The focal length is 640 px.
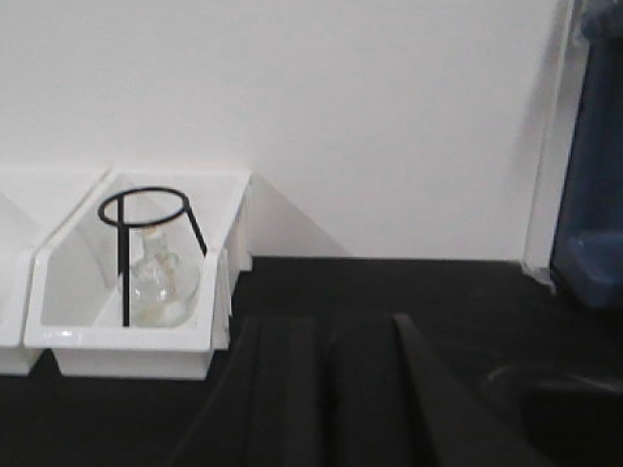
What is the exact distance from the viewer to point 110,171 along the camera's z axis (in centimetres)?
70.8

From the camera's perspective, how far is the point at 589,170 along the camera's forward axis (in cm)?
65.1

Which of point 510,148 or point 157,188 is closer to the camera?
point 157,188

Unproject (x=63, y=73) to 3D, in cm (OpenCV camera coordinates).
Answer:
(-25.5, -16.5, 66.5)

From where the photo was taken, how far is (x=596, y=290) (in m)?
0.627

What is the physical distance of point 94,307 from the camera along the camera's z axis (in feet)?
2.118

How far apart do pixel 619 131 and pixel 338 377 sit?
2.038 ft

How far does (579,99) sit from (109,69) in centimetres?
47.4

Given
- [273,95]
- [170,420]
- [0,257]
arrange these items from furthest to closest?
[0,257] > [273,95] > [170,420]

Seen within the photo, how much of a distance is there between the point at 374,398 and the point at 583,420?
530 millimetres

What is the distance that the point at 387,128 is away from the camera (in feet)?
2.210

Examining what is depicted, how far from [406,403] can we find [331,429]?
0.47 inches

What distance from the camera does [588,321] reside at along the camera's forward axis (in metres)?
0.640

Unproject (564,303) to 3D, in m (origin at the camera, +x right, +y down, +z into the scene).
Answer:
(0.259, 0.071, 0.668)

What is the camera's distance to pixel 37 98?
68.1 cm

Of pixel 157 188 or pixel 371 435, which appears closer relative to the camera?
pixel 371 435

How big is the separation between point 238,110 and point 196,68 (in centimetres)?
6.0

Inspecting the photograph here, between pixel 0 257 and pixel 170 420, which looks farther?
pixel 0 257

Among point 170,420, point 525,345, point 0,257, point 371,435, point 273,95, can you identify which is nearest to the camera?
point 371,435

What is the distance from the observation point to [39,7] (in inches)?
24.88

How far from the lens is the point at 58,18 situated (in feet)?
2.089

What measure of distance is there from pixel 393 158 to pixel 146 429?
0.359 m

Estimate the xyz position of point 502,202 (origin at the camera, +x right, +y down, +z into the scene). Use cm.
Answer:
(21.0, -3.4, 70.9)
